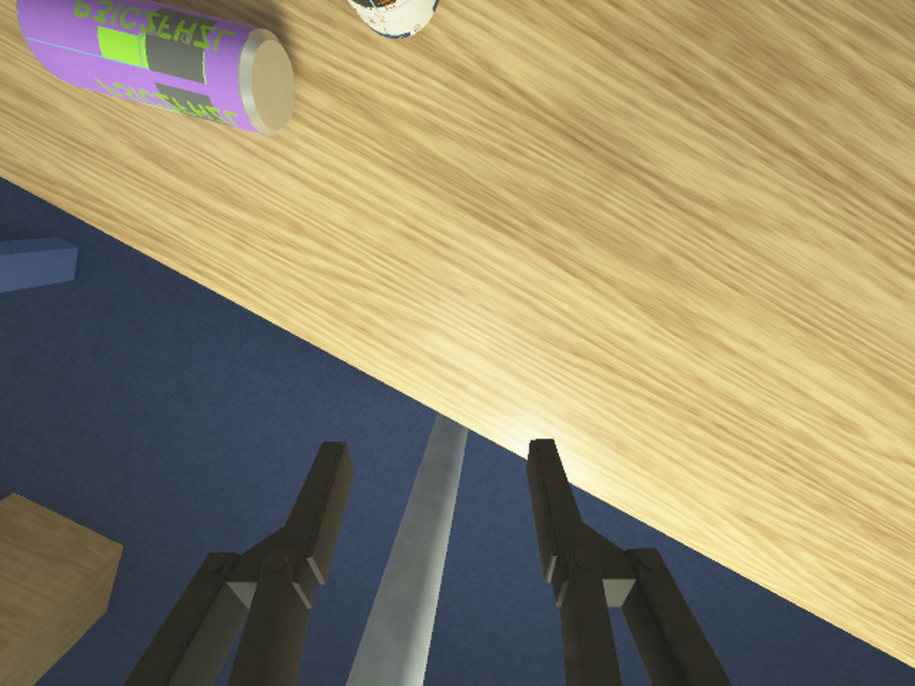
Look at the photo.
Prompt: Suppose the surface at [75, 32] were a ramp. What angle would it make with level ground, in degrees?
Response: 2

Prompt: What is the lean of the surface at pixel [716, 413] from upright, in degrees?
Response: 90

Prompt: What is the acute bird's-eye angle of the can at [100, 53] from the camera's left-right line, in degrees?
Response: 14

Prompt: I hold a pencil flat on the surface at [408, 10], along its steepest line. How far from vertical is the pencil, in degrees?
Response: 0

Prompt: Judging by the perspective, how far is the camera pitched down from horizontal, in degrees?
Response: 69

